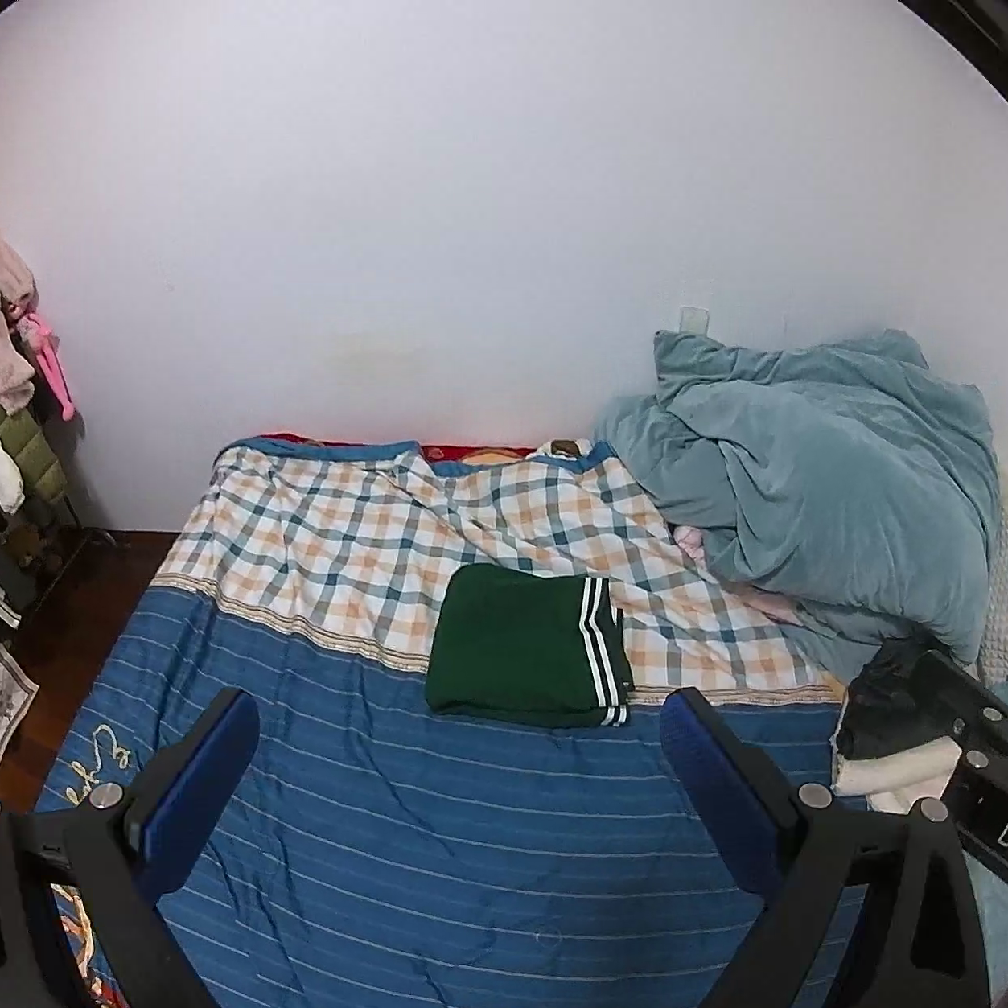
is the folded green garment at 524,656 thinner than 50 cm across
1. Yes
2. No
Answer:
1
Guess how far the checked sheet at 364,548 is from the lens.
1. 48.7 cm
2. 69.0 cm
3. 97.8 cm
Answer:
3
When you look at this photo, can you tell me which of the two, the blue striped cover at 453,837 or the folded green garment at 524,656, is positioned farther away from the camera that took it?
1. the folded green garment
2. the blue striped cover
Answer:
1
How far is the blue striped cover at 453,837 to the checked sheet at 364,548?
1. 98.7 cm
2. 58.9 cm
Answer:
2
